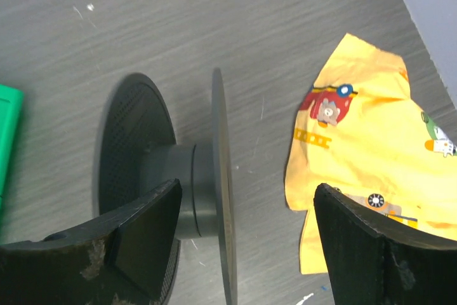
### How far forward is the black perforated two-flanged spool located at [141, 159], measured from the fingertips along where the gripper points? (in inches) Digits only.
1.8

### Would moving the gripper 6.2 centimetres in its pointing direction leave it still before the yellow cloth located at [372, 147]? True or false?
True

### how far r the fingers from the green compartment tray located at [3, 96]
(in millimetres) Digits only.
320

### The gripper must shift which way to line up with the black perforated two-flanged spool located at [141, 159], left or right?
left

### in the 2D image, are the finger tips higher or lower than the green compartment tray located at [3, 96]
Lower

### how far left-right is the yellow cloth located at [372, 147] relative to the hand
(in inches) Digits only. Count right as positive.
5.6

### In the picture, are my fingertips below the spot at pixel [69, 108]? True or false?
True

